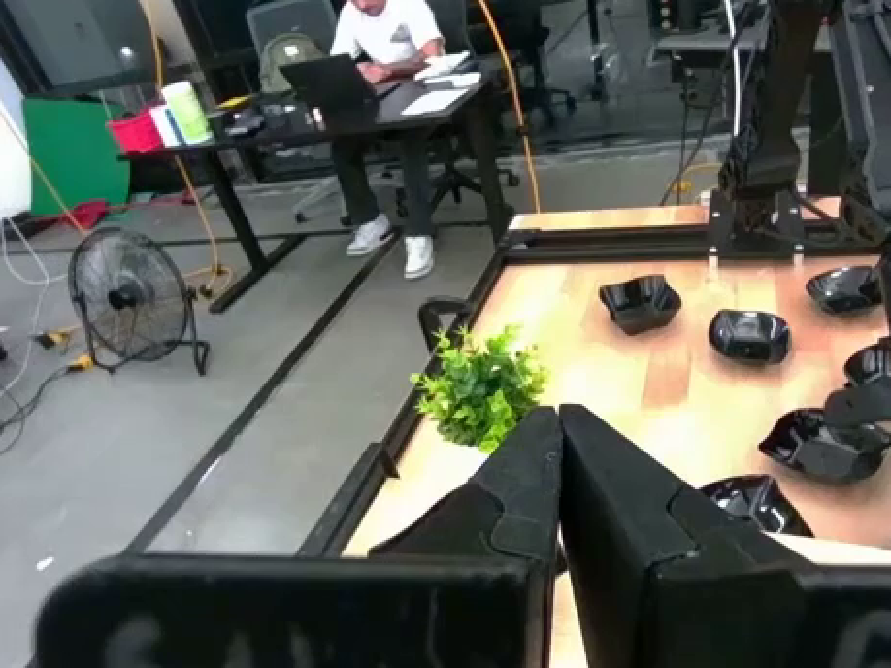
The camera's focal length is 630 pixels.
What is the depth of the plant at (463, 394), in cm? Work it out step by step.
Physical span ≈ 9.3 cm
Opposite edges: (438, 421), (510, 345)
Span in the image = √((510 − 438)² + (421 − 345)²) = 105 px
Distance from the camera = focal length × physical span / span in the image = 630 × 9.3 / 105 = 55.8 cm
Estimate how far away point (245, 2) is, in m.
3.456
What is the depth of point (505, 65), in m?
2.461
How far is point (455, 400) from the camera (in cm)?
55.3
